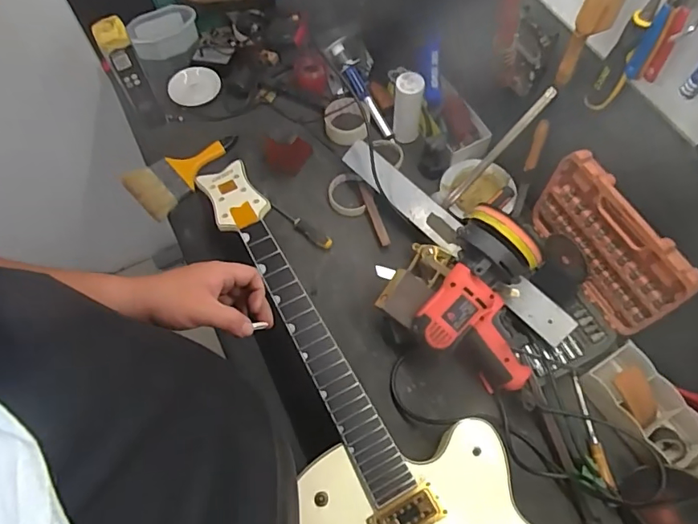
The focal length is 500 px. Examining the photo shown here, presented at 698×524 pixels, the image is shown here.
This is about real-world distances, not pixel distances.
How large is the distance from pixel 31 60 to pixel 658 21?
1.116 metres

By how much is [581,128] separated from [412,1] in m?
0.581

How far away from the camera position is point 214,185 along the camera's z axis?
916 millimetres

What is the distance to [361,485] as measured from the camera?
625 millimetres

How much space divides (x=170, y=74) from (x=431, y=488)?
94.6 centimetres

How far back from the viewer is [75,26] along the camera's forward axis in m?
1.012

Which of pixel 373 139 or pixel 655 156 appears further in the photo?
pixel 373 139

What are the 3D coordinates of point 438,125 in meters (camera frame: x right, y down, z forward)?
(0.173, -0.261, 0.963)

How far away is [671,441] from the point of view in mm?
728

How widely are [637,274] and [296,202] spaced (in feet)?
1.879

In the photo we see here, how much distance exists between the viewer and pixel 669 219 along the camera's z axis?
26.33 inches

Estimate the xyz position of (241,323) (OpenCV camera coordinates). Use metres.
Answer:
(-0.113, 0.064, 0.525)

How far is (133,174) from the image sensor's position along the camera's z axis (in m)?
0.922

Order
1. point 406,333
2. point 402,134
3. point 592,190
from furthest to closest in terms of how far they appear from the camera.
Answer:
point 402,134, point 406,333, point 592,190

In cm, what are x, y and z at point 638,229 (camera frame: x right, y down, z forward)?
(38.4, -4.3, 66.6)

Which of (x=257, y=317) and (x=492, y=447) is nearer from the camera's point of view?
(x=257, y=317)

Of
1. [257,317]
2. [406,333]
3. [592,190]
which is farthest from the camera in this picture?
[406,333]

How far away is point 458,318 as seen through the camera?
71.4 cm

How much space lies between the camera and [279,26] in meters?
1.058

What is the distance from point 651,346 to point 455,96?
22.29 inches

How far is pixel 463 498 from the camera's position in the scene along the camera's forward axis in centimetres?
61.9

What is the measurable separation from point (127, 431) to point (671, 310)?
27.32 inches

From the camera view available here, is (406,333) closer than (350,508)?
No
